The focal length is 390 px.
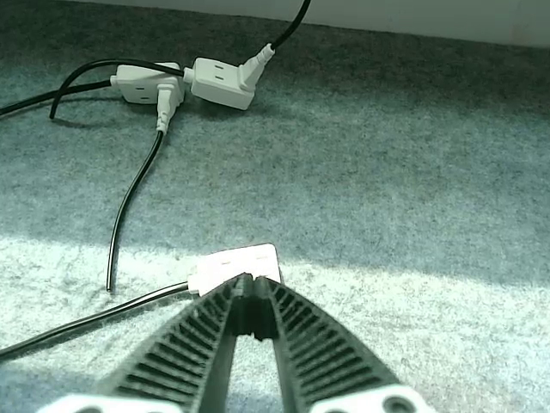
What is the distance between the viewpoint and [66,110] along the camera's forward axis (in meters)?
0.32

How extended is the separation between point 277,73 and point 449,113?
15.8 cm

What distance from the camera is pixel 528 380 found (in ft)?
0.76

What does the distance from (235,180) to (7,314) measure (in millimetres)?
167

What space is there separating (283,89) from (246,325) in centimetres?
27.6

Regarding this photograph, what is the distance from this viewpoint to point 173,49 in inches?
14.28

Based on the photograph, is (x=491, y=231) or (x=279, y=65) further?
(x=279, y=65)

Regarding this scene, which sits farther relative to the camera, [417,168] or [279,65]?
[279,65]

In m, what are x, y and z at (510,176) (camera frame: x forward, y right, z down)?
(0.311, 0.181, -0.024)

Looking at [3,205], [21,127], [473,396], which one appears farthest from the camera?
[21,127]

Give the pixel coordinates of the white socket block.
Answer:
[236,262]

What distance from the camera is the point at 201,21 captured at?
0.39m

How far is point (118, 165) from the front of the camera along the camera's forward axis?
0.966ft

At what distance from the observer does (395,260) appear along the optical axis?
0.27m

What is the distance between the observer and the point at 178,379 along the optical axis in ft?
0.25

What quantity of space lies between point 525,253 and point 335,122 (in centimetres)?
17.4

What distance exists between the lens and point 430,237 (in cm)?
27.9

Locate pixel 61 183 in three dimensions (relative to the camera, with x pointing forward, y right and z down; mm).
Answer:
(283, -163, -17)
